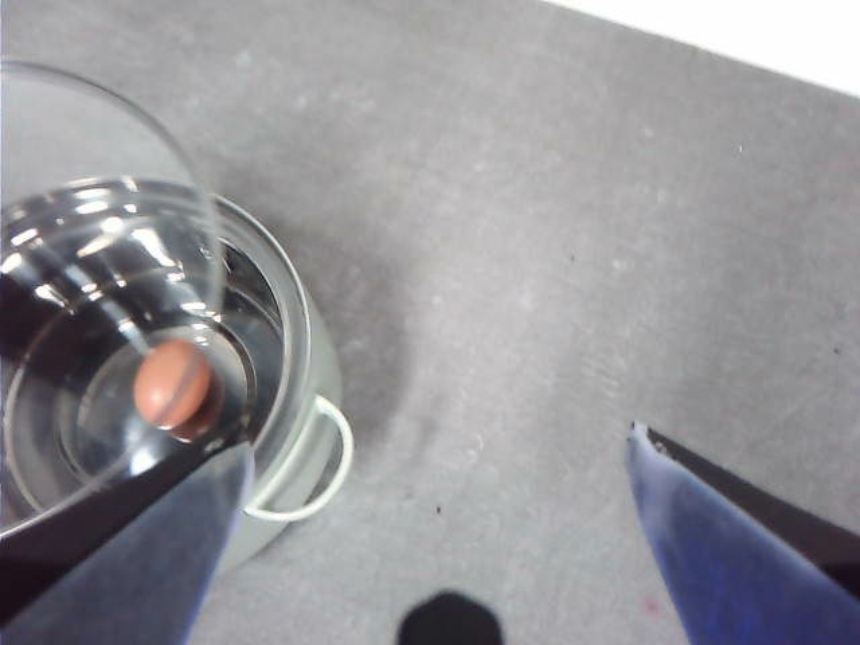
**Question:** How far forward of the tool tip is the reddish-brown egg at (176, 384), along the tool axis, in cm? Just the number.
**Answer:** 22.9

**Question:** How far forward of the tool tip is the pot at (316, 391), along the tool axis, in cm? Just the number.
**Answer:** 19.1

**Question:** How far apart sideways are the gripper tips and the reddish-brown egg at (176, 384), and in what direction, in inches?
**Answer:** left by 6.6

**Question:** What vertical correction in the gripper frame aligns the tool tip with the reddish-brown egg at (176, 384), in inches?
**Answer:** down by 4.1

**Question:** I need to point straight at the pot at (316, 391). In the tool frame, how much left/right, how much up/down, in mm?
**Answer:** left by 70; down by 90

